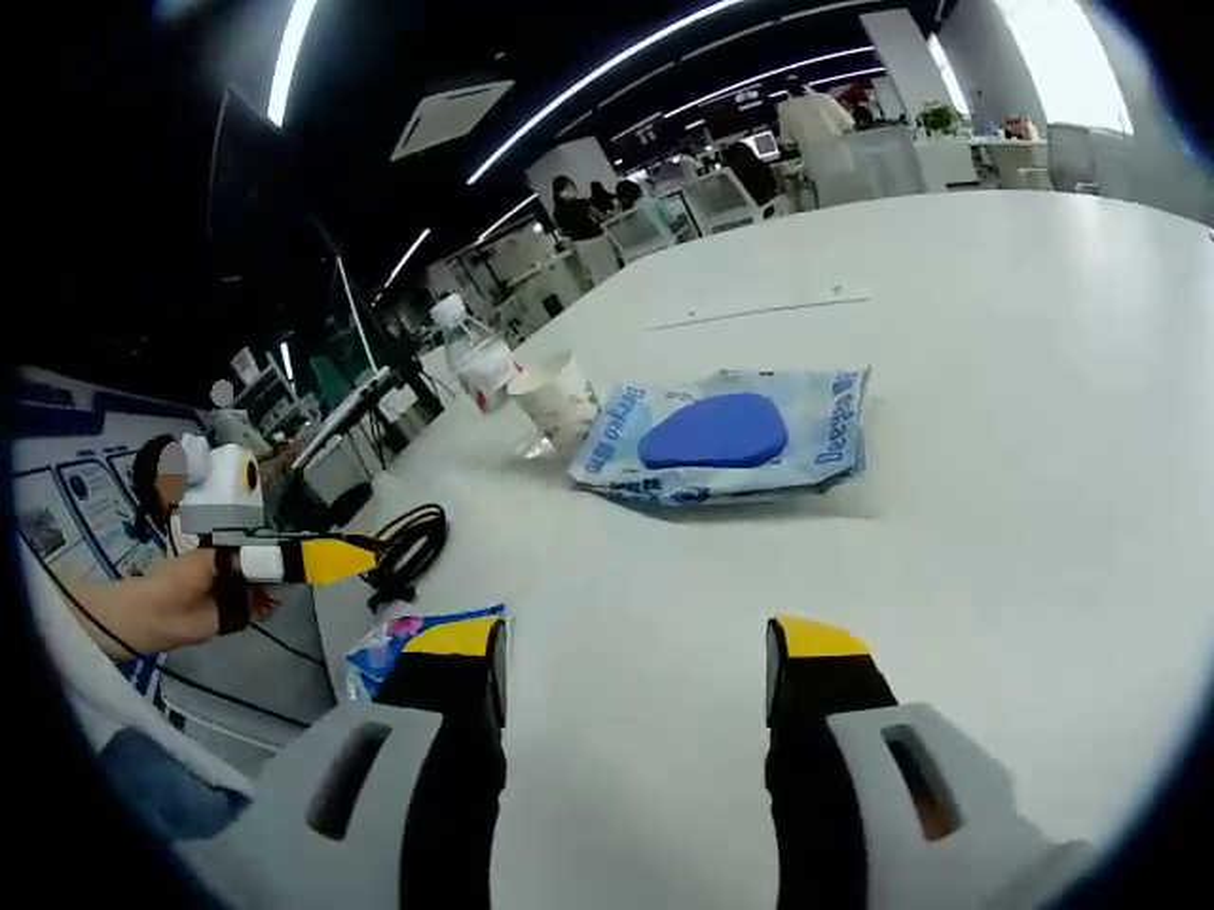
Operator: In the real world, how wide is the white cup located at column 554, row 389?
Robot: 2.1 inches
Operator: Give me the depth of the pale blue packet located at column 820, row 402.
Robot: 8.9 inches
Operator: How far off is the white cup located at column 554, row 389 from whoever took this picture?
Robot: 11.8 inches
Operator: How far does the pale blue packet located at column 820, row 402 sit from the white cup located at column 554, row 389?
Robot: 7.5 inches
